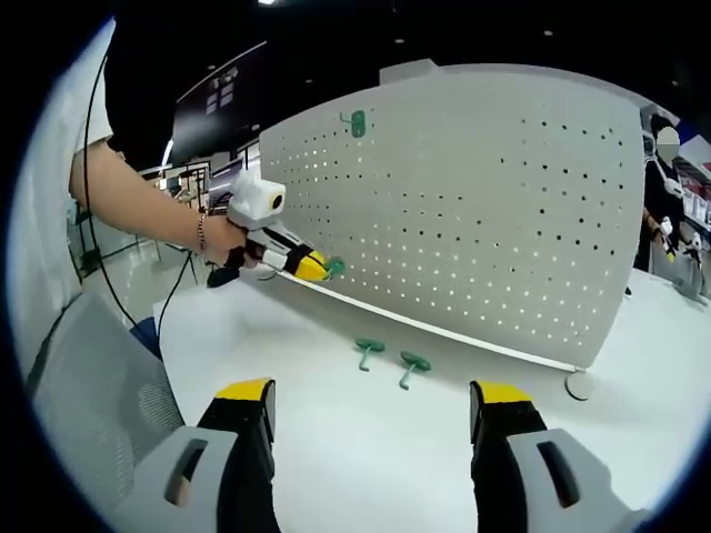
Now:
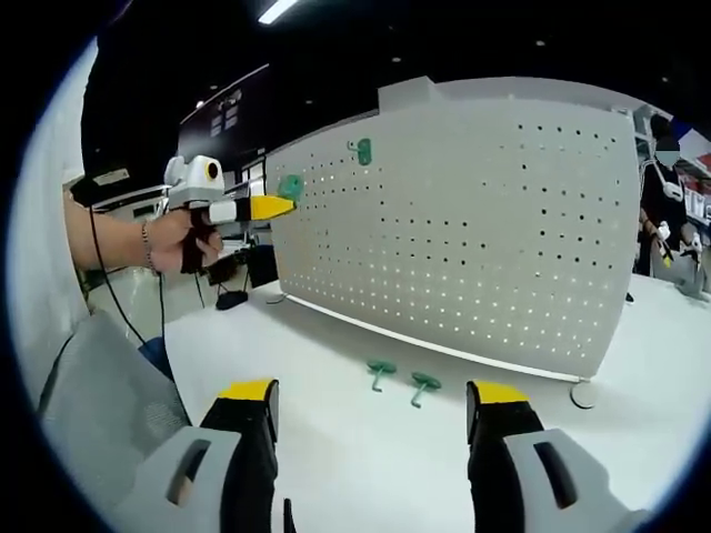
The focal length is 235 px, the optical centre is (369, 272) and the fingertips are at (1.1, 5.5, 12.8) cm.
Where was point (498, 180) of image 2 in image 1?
[496, 155]
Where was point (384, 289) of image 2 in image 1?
[375, 264]
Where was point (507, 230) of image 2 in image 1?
[504, 207]
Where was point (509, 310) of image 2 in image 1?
[504, 291]
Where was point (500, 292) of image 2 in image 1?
[495, 272]
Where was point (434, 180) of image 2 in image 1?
[430, 153]
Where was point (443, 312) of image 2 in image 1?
[436, 290]
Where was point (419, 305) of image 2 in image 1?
[410, 282]
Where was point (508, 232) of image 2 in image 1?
[505, 209]
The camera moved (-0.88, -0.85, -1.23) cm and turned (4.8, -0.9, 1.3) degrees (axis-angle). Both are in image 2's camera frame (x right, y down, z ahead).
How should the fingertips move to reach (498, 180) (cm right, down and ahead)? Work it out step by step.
Same point in image 1: (496, 155)
Lens distortion: too large to triangulate
Depth ≈ 23.9 cm
Right of the camera ≈ 15.7 cm
Down from the camera ≈ -11.3 cm
From the fingertips = (right, down, depth) - fingertips = (15.7, -11.3, 23.9) - (1.1, 5.5, 12.8) = (14.6, -16.8, 11.1) cm
Is that point where the fingertips would close? no
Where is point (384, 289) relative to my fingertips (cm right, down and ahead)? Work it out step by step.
Same point in image 1: (375, 264)
Lens distortion: small
With the camera's turn undone = (375, 264) rotated by (-4.8, 0.9, -1.3) degrees = (379, 284)
Parallax in x = 379 - 384 = -5 px, too small to triangulate
Depth ≈ 39.5 cm
Right of the camera ≈ 2.7 cm
Down from the camera ≈ 2.7 cm
From the fingertips = (right, down, depth) - fingertips = (2.7, 2.7, 39.5) - (1.1, 5.5, 12.8) = (1.6, -2.8, 26.7) cm
Is that point where the fingertips would close? no
